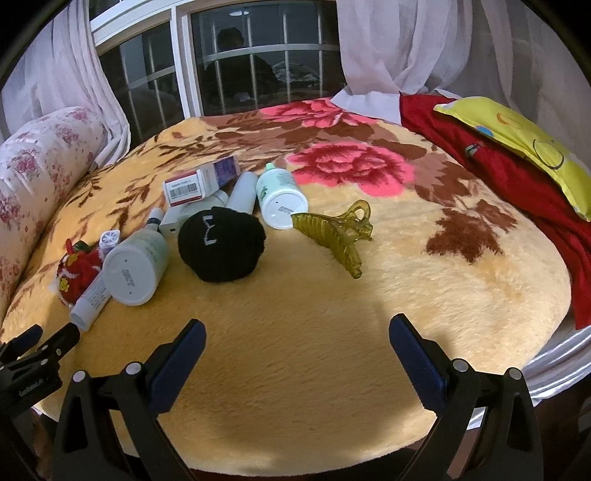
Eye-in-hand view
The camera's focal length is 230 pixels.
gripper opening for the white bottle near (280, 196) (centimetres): 4.1
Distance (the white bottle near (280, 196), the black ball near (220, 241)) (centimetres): 8.9
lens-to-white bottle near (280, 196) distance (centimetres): 21.0
